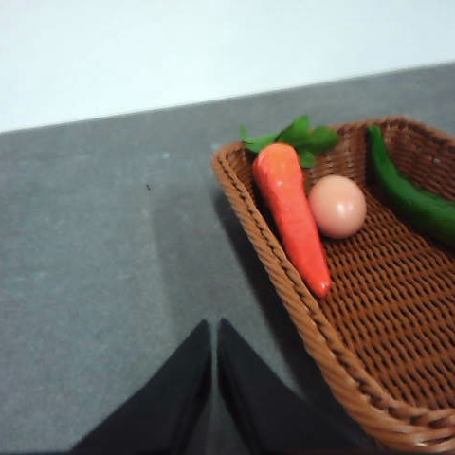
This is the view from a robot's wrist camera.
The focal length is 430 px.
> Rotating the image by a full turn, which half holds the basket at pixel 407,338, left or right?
Right.
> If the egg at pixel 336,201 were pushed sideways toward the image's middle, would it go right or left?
Left.
